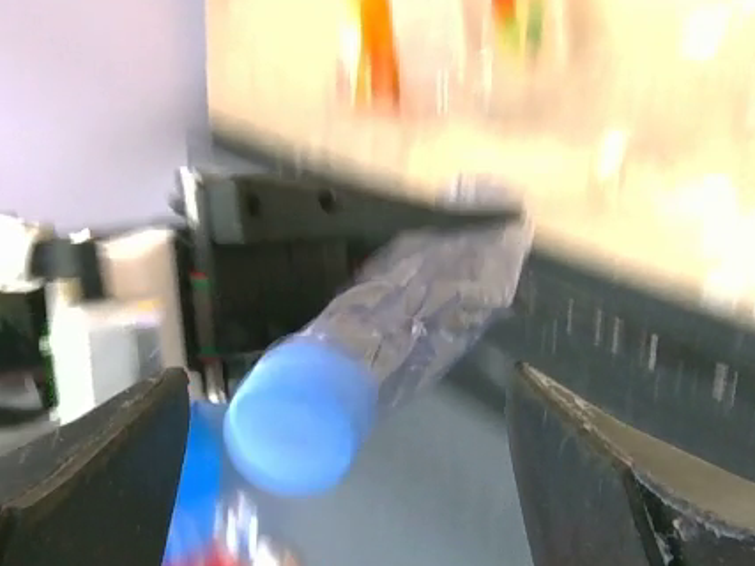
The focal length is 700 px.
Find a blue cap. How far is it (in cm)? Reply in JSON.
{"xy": [303, 409], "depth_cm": 15.3}
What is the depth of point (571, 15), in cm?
42.3
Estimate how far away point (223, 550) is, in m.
0.97
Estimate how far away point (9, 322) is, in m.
0.24
